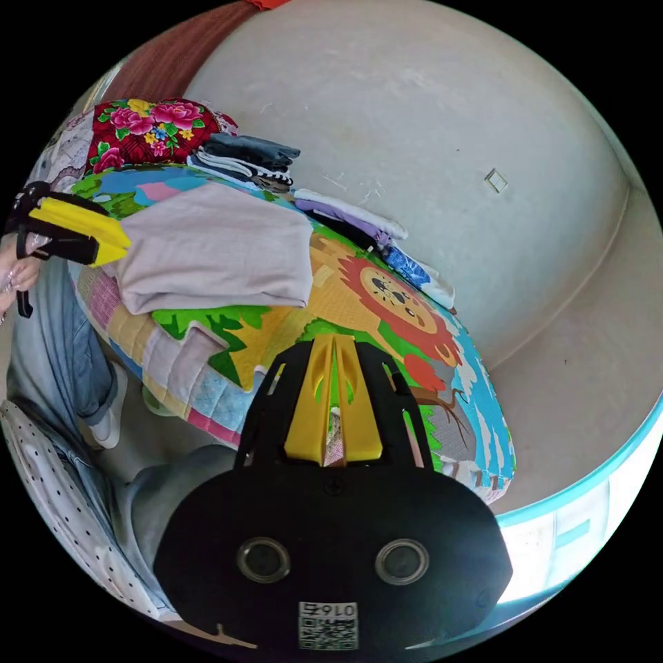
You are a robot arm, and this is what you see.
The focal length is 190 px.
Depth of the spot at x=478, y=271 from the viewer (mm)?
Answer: The depth is 979 mm.
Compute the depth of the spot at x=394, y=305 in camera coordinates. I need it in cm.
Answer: The spot at x=394, y=305 sits about 46.2 cm away.
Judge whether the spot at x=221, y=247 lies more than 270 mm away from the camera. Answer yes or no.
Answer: no
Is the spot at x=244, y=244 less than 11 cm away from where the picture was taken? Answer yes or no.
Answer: no
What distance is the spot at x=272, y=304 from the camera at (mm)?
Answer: Roughly 213 mm.
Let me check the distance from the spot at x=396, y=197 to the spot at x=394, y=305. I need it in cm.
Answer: Roughly 79.8 cm in a straight line.
